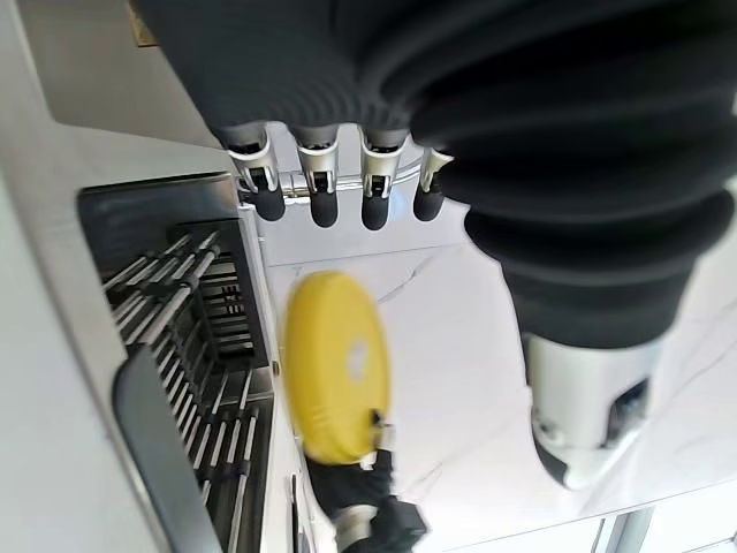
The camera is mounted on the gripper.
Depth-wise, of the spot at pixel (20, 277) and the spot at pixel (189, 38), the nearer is the spot at pixel (189, 38).
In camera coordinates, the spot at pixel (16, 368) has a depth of 9.1cm.
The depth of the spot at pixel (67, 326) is 11.1cm.
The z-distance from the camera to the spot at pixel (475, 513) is 91.9cm.
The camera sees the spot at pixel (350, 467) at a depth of 32.0cm.
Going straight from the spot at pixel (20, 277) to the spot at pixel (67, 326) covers 2.1cm.
